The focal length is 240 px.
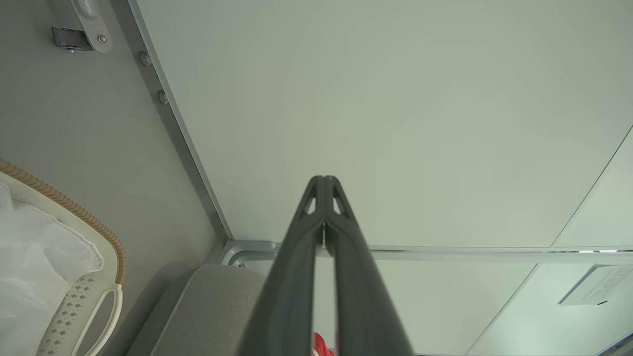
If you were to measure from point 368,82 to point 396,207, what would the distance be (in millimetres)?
390

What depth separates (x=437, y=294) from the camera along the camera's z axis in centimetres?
94.8

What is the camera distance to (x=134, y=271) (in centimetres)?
56.0

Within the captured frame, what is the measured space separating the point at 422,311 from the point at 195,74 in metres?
1.211

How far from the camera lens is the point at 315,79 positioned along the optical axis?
542mm

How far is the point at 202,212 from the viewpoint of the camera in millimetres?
837

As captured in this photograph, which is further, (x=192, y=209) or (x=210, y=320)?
(x=192, y=209)

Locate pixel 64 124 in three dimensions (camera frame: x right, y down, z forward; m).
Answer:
(-0.466, -0.085, 0.420)

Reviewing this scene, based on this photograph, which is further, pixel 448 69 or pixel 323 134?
pixel 323 134

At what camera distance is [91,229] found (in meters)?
0.331

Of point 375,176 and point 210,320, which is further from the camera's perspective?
point 375,176

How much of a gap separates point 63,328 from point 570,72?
3.331 ft

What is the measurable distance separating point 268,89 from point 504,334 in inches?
56.74

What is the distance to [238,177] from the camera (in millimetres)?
724

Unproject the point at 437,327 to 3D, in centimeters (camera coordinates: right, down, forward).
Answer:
(55.9, 73.1, 109.5)

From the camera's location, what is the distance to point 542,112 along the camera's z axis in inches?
20.31

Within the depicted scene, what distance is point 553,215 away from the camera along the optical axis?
67.9 centimetres

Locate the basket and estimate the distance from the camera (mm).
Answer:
(107, 257), 371 mm
